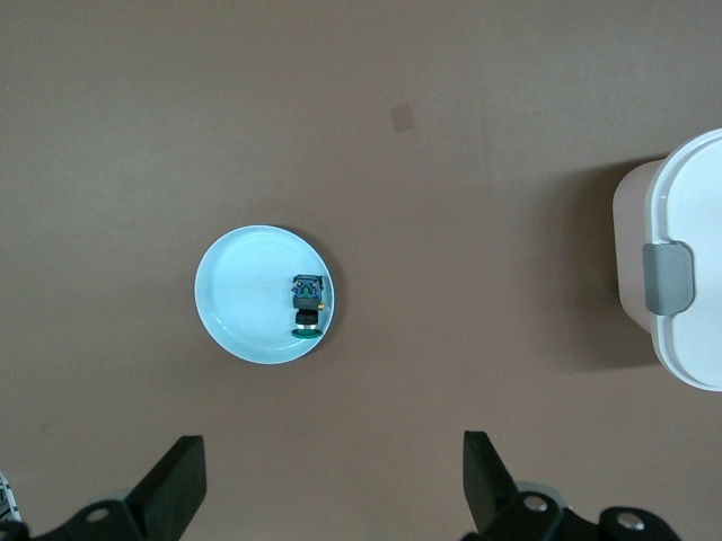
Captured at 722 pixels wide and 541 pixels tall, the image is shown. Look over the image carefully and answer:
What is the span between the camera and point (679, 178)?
364mm

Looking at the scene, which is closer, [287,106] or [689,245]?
[689,245]

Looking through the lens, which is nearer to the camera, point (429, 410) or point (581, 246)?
point (581, 246)

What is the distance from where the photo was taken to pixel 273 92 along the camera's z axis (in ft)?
1.74

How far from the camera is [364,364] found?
0.59 m

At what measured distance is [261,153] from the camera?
21.49 inches

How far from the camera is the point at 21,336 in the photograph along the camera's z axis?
63.0cm

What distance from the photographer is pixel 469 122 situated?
51.4 centimetres

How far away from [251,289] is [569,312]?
410 millimetres

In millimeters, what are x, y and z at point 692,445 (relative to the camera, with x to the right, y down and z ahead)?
(425, 221, 563)

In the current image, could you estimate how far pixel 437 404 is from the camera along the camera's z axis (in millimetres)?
587

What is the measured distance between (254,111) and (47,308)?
410 millimetres

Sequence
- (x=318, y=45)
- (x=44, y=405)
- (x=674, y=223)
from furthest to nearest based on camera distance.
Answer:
(x=44, y=405)
(x=318, y=45)
(x=674, y=223)

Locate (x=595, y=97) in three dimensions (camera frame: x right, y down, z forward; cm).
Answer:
(26.4, -20.4, 49.6)

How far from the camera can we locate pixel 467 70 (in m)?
0.50

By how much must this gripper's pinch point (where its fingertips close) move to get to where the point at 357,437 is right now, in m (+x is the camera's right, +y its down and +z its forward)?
(0.000, 0.165, 0.445)

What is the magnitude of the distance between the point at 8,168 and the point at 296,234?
40.7 centimetres

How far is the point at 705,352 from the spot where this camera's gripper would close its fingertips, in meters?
0.39

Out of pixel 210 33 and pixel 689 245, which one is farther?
pixel 210 33

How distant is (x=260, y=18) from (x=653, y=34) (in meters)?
0.45

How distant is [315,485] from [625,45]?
2.242 ft

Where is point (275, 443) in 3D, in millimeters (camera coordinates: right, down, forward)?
(-127, 241, 623)

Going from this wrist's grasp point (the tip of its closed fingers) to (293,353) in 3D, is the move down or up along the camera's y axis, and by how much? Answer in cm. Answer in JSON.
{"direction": "down", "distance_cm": 4.1}

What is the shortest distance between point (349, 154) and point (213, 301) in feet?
0.86

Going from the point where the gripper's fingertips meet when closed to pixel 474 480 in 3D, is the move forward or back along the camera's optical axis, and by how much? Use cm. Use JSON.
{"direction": "back", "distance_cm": 3.2}

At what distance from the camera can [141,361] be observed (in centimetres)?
61.9

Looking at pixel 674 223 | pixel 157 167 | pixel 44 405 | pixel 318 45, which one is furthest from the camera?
pixel 44 405
